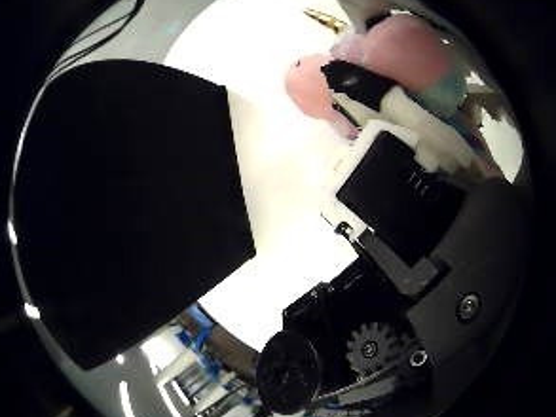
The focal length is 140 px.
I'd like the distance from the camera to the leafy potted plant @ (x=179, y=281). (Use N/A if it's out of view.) N/A
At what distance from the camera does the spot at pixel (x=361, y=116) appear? I'd estimate 92 millimeters.
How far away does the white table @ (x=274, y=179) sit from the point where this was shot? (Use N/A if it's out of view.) The white table @ (x=274, y=179) sits about 170 millimeters away.
